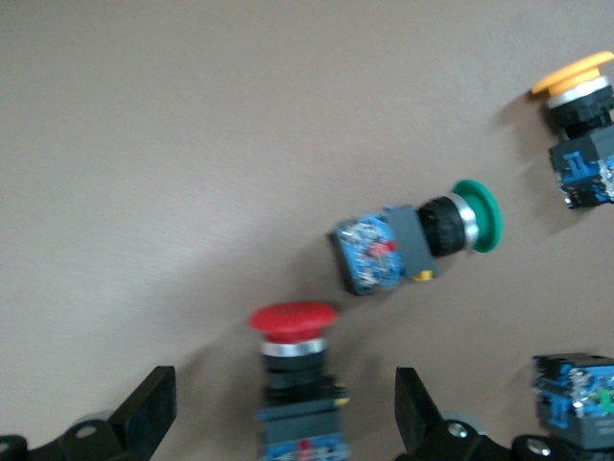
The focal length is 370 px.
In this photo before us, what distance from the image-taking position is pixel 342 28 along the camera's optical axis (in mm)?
208

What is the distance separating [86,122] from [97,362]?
115 mm

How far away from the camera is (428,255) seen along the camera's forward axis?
174mm

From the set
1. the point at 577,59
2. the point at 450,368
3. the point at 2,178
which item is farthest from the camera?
the point at 577,59

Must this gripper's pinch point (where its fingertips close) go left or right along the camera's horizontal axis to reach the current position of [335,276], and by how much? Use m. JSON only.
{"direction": "right", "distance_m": 0.024}

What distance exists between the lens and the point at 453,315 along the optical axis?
0.671 feet

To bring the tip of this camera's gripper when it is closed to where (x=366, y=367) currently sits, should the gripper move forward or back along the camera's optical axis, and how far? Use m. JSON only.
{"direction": "forward", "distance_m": 0.029}

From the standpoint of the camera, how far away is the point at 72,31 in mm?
184

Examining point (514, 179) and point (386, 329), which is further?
point (514, 179)

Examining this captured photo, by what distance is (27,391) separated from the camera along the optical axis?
0.17 m

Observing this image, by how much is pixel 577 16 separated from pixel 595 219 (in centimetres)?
13.0

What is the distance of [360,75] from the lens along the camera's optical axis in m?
0.21

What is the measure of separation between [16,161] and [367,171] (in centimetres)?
17.3

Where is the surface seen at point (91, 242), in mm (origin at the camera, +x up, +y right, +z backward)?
(-4, -104, -176)

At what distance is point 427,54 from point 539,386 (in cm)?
19.9

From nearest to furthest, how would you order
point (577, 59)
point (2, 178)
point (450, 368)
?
point (2, 178) < point (450, 368) < point (577, 59)

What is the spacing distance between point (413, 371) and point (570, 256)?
0.14 m

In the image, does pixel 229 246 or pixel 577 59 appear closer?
pixel 229 246

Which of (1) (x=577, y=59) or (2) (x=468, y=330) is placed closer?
(2) (x=468, y=330)

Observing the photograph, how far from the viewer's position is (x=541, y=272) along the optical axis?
0.709ft

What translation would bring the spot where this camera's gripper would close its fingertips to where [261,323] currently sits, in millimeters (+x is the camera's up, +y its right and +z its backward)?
(23, -11, -3)

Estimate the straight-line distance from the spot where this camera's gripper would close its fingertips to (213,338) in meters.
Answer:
0.04

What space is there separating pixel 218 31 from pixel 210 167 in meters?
0.07

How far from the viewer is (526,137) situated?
0.729 feet

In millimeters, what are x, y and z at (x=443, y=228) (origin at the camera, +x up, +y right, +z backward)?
(3, 63, -176)

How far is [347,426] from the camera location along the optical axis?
0.19 metres

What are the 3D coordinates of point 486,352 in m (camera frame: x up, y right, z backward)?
(-0.066, 0.098, -0.206)
